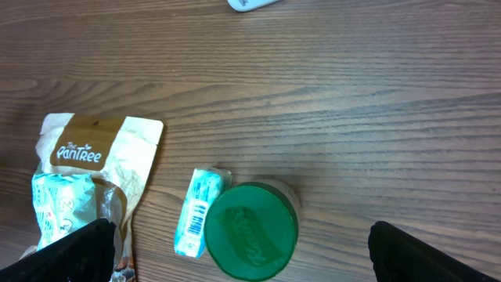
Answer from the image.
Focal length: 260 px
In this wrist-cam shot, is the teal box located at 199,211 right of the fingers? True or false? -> false
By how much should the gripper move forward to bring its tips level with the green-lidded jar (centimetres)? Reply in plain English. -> To be level with the green-lidded jar, the gripper must still advance 6.0 cm.
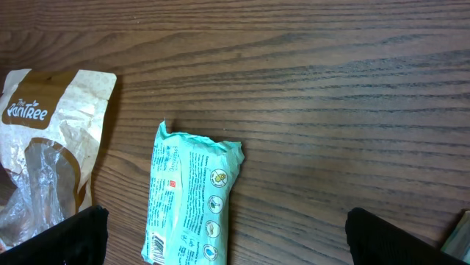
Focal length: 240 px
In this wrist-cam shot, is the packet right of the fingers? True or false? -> false
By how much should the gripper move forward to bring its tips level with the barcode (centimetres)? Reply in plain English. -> To be level with the barcode, the gripper must still advance 6.4 cm.
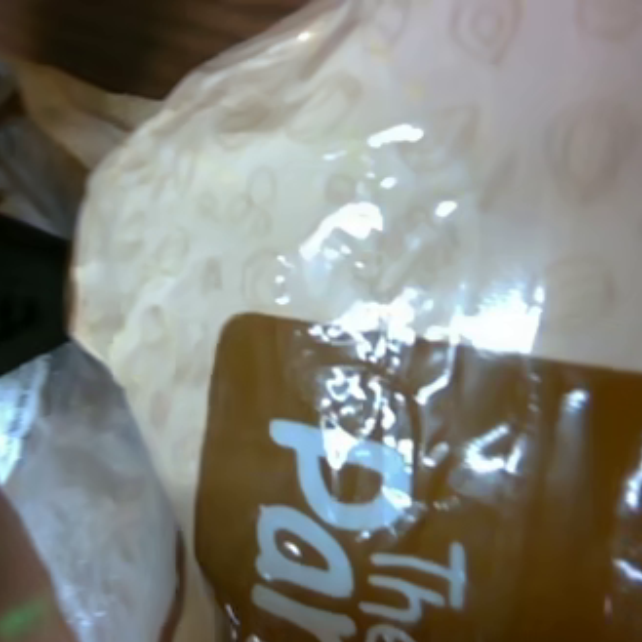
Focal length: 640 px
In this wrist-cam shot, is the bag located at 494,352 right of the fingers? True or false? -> true
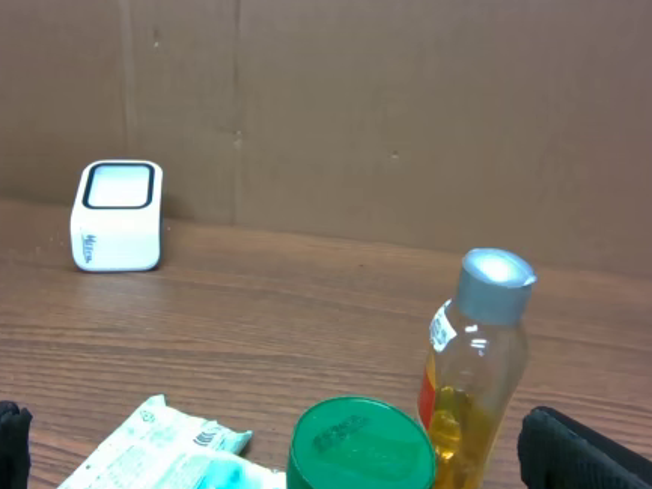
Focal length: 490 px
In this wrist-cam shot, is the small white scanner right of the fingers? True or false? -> false
